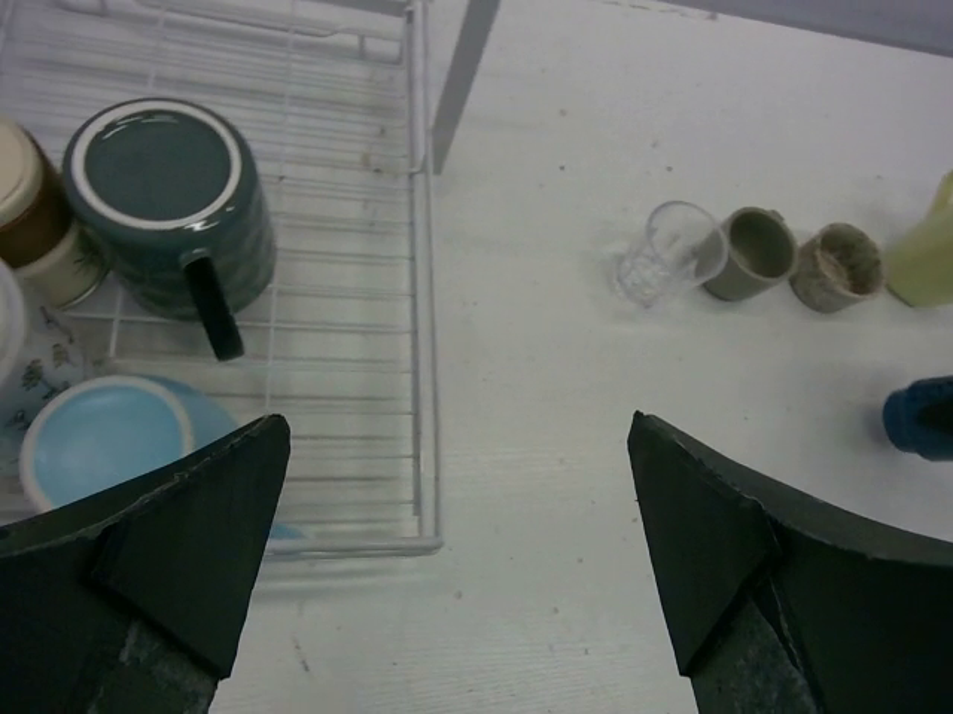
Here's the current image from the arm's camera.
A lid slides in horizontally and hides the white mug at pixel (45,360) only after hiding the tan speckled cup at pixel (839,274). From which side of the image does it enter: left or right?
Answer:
right
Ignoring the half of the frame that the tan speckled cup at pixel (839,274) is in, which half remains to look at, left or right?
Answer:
left
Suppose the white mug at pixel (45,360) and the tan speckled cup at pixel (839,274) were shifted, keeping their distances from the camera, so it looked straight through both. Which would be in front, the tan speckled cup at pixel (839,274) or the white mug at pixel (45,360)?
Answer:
the white mug
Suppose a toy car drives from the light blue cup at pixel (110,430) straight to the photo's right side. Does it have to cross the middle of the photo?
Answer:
yes
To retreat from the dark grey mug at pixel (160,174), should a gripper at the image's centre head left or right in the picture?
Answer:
right
